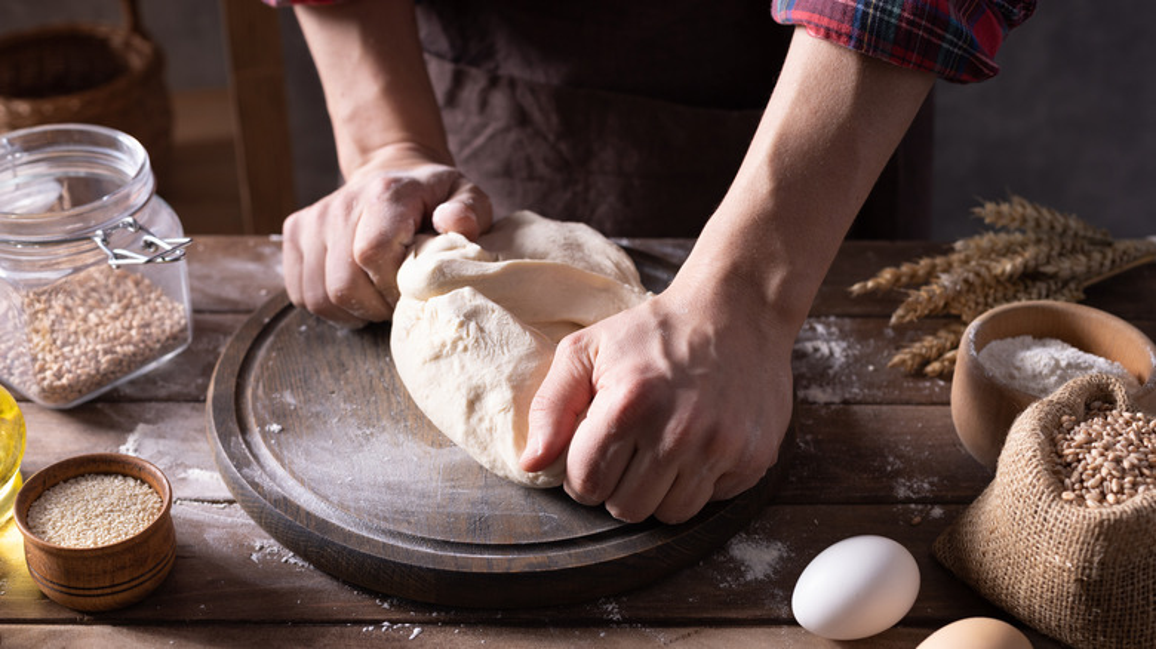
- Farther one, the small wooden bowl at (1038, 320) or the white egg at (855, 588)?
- the small wooden bowl
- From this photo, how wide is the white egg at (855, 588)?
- approximately 43 millimeters
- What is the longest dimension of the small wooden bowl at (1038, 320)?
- approximately 100 millimeters
